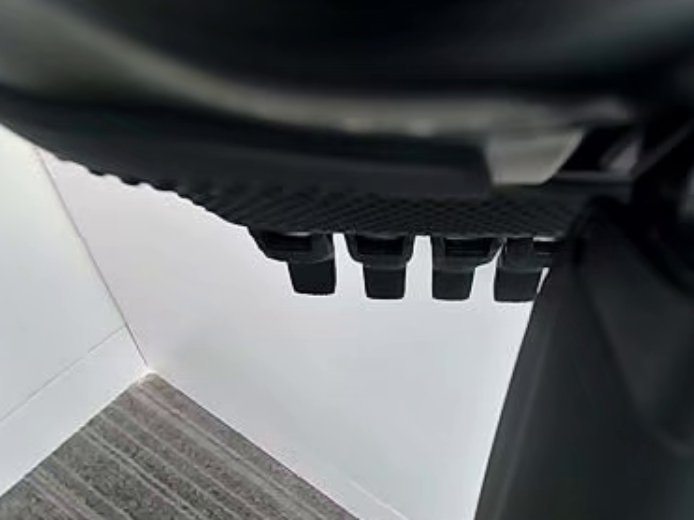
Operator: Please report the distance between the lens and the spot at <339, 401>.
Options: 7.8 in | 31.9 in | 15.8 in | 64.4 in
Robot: 15.8 in
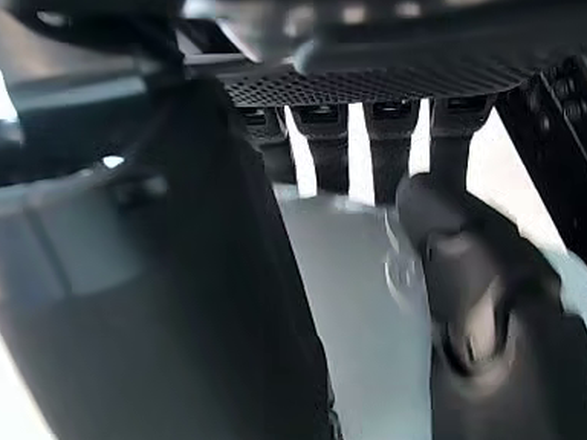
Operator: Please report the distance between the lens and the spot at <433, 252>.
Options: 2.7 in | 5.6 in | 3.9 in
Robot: 3.9 in
